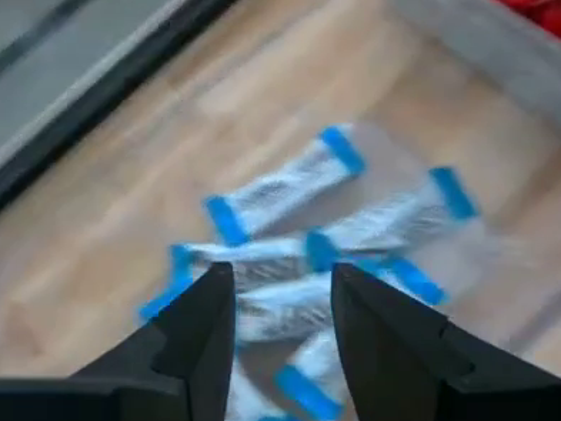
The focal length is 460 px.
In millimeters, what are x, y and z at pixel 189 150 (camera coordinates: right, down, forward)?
(-61, -40, 305)

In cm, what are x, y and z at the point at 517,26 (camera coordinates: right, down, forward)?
(12.4, -9.7, 25.0)

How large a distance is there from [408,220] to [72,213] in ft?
0.702

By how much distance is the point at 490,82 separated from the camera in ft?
0.982

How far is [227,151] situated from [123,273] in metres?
0.102

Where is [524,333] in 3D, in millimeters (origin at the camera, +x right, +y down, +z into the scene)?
(127, 64, 252)

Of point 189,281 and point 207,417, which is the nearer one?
point 207,417

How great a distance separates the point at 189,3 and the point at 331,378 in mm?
266

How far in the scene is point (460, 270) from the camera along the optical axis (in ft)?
0.870

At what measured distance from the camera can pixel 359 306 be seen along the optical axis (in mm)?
88

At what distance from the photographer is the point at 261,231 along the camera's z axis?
264mm

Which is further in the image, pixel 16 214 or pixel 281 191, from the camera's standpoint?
pixel 16 214

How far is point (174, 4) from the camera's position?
32.3 centimetres

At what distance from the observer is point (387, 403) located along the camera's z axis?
78 mm

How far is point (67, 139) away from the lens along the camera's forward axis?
0.309 meters

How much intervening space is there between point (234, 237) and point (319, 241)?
0.048 metres

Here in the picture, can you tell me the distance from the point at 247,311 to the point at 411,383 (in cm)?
17.8

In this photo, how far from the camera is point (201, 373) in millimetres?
64

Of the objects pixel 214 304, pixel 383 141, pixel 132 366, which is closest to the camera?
pixel 132 366

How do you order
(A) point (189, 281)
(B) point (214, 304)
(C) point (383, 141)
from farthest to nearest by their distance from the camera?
(C) point (383, 141) > (A) point (189, 281) > (B) point (214, 304)

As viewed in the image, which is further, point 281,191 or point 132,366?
point 281,191

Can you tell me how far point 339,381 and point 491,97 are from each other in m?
0.195

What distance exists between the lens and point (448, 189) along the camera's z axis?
26.8cm
